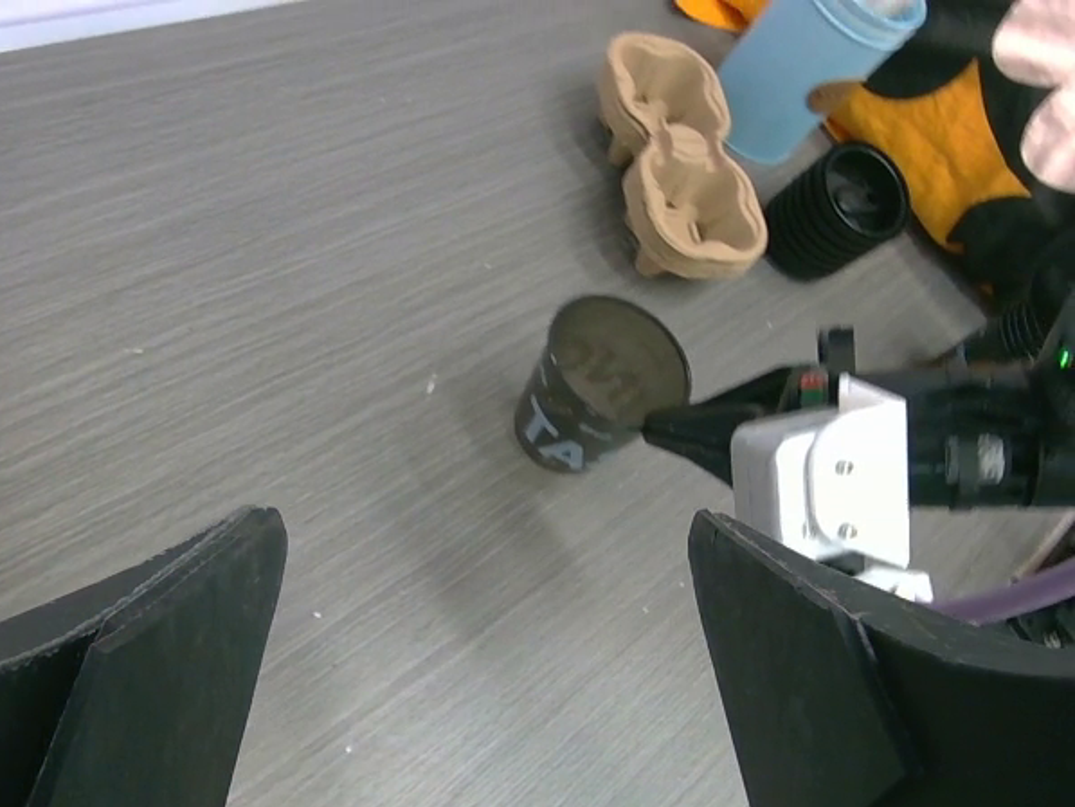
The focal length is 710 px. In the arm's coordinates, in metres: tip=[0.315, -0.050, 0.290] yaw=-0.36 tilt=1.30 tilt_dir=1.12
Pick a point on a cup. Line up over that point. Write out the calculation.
Cup: pixel (613, 368)
Going straight down, the gripper lands at: (337, 657)
Offset right in the image ≈ 0.137 m
Offset up in the image ≈ 0.158 m
Image right, in the arm's axes = (cos(yaw), sin(yaw)) = (cos(-0.36), sin(-0.36)) = (0.936, -0.352)
Image up, in the arm's axes = (-sin(yaw), cos(yaw)) = (0.352, 0.936)
Move = offset right · image right + offset up · image up = 0.137 · (0.936, -0.352) + 0.158 · (0.352, 0.936) = (0.184, 0.100) m
Target = tip + move = (0.315, -0.050) + (0.184, 0.100) = (0.499, 0.050) m
Length of the move = √(0.184² + 0.100²) = 0.209 m
Lined up before moving (within 0.02 m)? 0.209 ≥ 0.02, so no
